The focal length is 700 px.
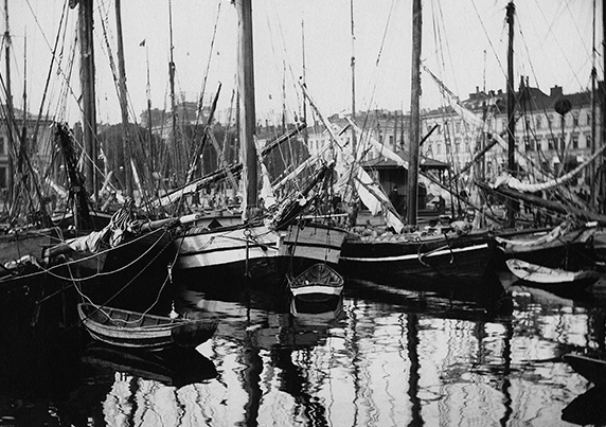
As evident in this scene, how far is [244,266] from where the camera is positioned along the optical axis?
26.0 m

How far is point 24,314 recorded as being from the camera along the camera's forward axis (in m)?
18.1

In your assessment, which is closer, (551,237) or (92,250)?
(92,250)

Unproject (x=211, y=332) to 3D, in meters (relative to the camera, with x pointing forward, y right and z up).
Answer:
(16.58, -2.16, -2.80)

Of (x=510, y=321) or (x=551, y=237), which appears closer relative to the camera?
(x=510, y=321)

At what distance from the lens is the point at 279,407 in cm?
1282

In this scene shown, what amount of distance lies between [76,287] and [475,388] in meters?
10.1

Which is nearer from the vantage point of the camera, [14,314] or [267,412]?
[267,412]

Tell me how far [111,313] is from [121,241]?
316 centimetres

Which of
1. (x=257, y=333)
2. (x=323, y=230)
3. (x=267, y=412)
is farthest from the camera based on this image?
(x=323, y=230)

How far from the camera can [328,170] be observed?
25428mm

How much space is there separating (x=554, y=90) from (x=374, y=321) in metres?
33.8

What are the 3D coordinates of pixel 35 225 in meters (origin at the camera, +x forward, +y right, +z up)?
(20.80, -7.92, -0.34)

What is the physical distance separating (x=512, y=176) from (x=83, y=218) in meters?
14.5

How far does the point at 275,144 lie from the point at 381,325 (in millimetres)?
12038

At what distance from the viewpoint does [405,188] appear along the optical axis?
47.6m

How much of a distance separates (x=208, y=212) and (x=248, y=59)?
7549 mm

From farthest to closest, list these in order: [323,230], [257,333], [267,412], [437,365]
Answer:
[323,230] > [257,333] > [437,365] > [267,412]

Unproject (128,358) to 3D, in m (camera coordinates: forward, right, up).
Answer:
(16.35, -4.05, -3.37)

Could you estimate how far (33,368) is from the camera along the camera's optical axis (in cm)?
1579

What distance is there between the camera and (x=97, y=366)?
52.0 feet

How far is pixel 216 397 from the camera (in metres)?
13.5

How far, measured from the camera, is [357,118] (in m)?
66.8
